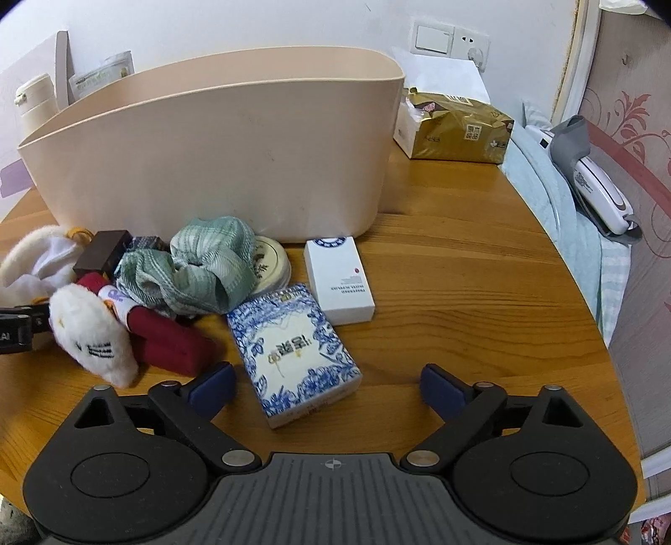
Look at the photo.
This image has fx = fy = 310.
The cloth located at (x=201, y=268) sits 14.0 centimetres from the camera.
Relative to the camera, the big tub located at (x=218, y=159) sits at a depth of 14.7 centimetres.
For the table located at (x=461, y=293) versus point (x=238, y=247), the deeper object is the table located at (x=461, y=293).
